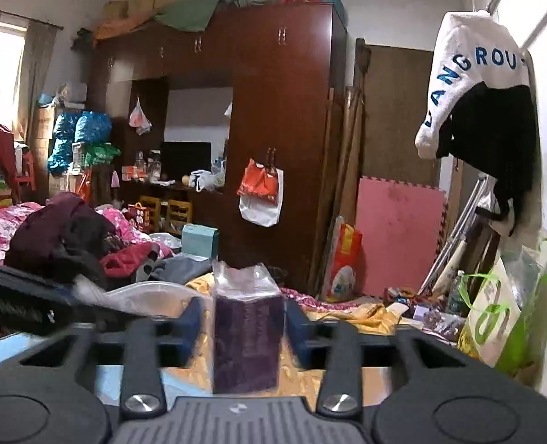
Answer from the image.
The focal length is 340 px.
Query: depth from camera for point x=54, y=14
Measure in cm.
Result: Around 272.1 cm.
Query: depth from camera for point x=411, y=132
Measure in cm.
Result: Around 253.9 cm.
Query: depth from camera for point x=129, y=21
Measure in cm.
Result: Around 282.2 cm.
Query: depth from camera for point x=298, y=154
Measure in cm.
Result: Around 238.6 cm.
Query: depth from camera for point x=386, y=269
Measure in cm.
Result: Around 259.9 cm.
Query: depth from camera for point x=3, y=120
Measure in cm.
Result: Around 256.9 cm.
